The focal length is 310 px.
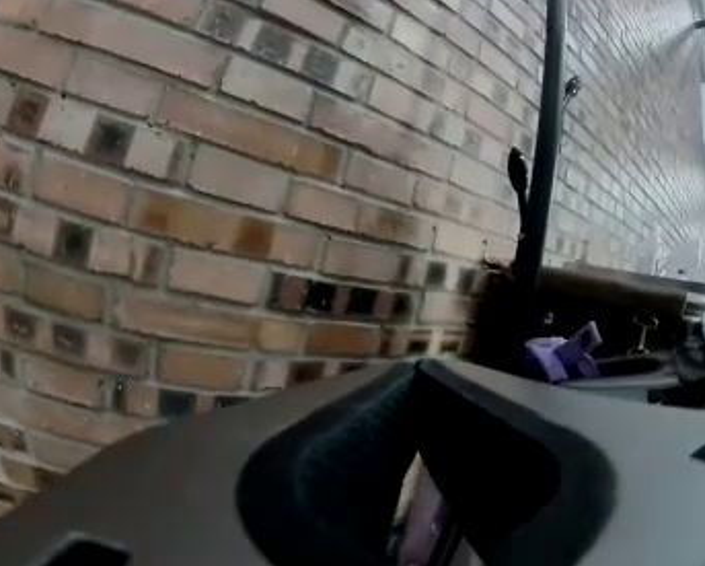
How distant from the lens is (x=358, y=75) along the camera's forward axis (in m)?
0.38

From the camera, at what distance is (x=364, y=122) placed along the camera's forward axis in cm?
40.5

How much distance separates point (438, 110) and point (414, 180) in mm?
131

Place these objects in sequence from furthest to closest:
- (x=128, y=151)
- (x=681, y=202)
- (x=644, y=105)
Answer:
(x=681, y=202) → (x=644, y=105) → (x=128, y=151)

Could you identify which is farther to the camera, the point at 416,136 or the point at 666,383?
the point at 416,136

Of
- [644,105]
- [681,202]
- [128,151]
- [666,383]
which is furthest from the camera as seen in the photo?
[681,202]

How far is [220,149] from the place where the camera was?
35.0 cm

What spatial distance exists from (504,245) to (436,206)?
20.0cm

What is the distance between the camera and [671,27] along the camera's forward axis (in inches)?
35.58

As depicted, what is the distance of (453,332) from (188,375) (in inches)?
17.22

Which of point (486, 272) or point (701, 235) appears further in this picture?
point (701, 235)

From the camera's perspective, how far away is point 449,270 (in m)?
0.54

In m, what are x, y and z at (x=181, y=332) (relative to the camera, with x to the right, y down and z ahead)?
(-0.216, 0.068, 0.393)

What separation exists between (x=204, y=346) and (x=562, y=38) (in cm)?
58.1

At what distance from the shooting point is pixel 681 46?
3.408 feet

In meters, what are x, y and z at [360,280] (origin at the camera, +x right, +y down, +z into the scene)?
(0.012, -0.003, 0.471)

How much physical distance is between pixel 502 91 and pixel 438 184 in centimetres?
25.8

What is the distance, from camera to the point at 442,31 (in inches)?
15.91

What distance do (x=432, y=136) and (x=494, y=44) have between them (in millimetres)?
269

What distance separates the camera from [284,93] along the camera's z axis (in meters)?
0.35

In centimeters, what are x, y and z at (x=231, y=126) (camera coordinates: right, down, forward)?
(-15.6, -18.3, 34.6)

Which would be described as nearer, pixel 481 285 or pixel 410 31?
pixel 410 31

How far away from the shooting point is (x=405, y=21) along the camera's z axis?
377mm
